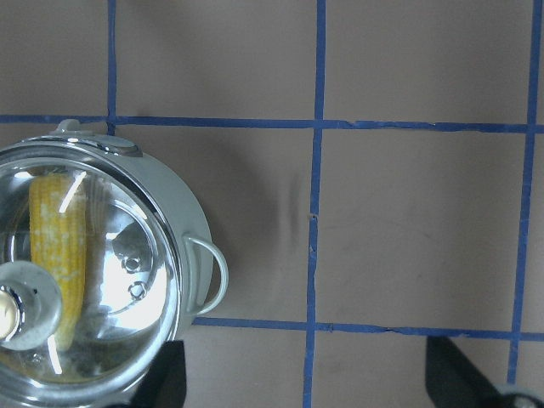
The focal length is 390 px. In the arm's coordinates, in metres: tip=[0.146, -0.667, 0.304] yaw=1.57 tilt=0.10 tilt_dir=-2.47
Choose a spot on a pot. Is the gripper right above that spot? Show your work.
Pot: pixel (108, 252)
Where the gripper would land: (301, 249)
Error right in the image ≈ -0.208 m
Error up in the image ≈ 0.006 m
Image right, in the arm's axes = (cos(yaw), sin(yaw)) = (cos(1.57), sin(1.57)) = (0.001, 1.000)
Image up, in the arm's axes = (-sin(yaw), cos(yaw)) = (-1.000, 0.001)
Move = error right · image right + error up · image up = -0.208 · (0.001, 1.000) + 0.006 · (-1.000, 0.001) = (-0.006, -0.208) m
Goal = tip + move = (0.146, -0.667) + (-0.006, -0.208) = (0.140, -0.875) m
Length of the move = √((-0.006)² + (-0.208)²) = 0.208 m
Lined up (within 0.02 m)? 0.208 ≥ 0.02, so no
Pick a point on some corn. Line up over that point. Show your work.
Corn: pixel (57, 199)
Where the gripper would land: (301, 249)
Error right in the image ≈ -0.233 m
Error up in the image ≈ 0.064 m
Image right, in the arm's axes = (cos(yaw), sin(yaw)) = (cos(1.57), sin(1.57)) = (0.001, 1.000)
Image up, in the arm's axes = (-sin(yaw), cos(yaw)) = (-1.000, 0.001)
Move = error right · image right + error up · image up = -0.233 · (0.001, 1.000) + 0.064 · (-1.000, 0.001) = (-0.064, -0.233) m
Goal = tip + move = (0.146, -0.667) + (-0.064, -0.233) = (0.082, -0.900) m
Length of the move = √((-0.064)² + (-0.233)²) = 0.242 m
Lined up before the move (within 0.02 m)? 0.242 ≥ 0.02, so no
